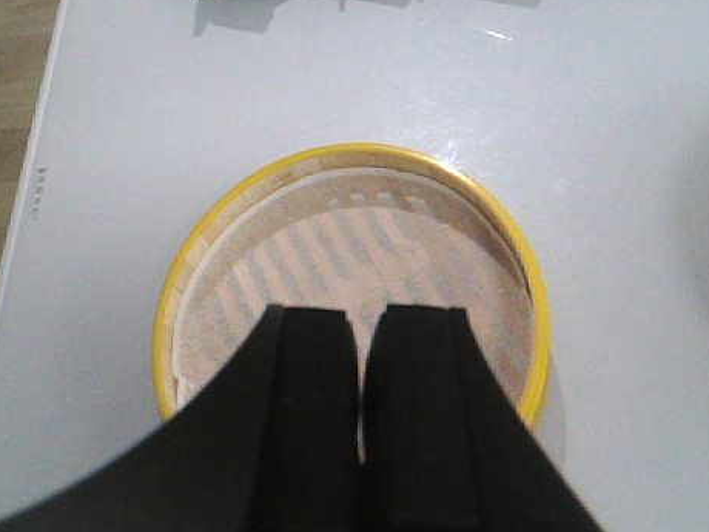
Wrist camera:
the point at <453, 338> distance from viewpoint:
4.2 in
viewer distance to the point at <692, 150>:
18.7 in
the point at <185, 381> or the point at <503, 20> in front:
the point at <185, 381>
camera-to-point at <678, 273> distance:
17.7 in
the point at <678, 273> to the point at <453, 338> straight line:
15.2 in
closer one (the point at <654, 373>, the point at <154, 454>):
the point at <154, 454>
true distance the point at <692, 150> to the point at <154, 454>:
18.5 in
